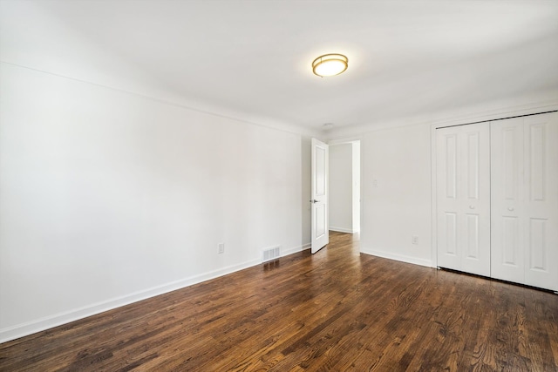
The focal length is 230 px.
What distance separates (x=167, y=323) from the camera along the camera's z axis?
2.11m

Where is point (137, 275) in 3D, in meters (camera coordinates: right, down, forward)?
(-1.55, 0.98, 2.54)

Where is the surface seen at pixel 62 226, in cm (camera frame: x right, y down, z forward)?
(-198, 37, 212)

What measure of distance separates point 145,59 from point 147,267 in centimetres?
214

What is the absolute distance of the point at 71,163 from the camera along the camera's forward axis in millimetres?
2166

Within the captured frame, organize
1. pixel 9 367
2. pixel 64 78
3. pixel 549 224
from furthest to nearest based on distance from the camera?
pixel 549 224
pixel 64 78
pixel 9 367

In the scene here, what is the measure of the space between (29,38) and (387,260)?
484 cm

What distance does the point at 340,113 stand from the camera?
3.62m

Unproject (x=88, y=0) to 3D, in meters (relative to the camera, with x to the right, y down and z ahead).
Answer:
(-1.13, -1.10, 1.38)

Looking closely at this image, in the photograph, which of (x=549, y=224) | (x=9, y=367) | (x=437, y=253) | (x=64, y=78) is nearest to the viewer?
(x=9, y=367)

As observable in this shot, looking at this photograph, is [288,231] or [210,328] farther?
[288,231]

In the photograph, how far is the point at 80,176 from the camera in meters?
2.21

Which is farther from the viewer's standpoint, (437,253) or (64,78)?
(437,253)

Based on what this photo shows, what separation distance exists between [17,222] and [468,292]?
14.9 feet

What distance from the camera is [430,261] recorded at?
3.57 metres

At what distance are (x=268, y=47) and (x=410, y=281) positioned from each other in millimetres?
3159

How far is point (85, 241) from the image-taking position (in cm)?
223

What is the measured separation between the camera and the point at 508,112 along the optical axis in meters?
2.97

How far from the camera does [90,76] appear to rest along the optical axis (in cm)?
223

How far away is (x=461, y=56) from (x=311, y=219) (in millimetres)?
3021

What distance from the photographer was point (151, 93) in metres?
2.62

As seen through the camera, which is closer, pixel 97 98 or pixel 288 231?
pixel 97 98

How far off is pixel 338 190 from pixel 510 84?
413 cm
